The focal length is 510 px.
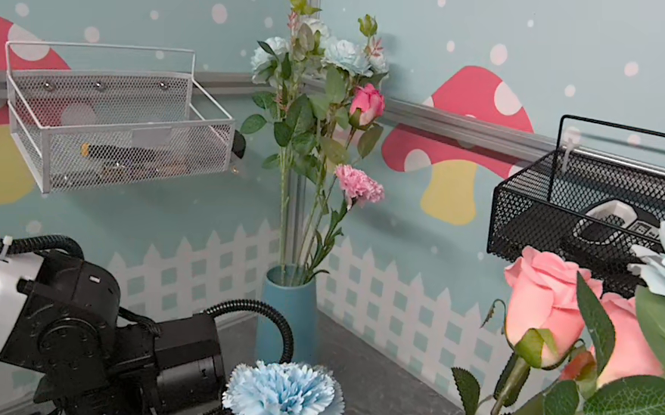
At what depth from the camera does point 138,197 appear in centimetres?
86.8

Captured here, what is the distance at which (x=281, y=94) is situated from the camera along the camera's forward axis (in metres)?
0.769

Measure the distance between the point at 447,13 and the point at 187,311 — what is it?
2.259 feet

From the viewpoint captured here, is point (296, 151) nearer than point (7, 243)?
No

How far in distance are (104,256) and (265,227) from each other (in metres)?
0.327

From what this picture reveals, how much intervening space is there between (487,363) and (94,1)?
776mm

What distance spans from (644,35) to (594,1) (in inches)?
2.95

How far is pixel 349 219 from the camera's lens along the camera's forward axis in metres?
1.009

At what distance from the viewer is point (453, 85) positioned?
0.793m

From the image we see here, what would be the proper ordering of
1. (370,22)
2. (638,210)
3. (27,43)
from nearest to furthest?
(638,210)
(27,43)
(370,22)

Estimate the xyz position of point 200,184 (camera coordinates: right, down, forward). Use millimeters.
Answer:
(-233, -37, 944)

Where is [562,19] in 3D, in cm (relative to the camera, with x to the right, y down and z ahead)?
(30.5, -23.0, 66.3)

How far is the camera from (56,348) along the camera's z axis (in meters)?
0.385

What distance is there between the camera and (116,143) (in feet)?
2.237

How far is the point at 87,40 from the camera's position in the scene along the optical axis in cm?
75.2

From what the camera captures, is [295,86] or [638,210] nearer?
[638,210]

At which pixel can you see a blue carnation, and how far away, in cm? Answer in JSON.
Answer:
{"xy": [279, 407], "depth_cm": 28.1}

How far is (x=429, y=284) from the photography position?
34.85 inches
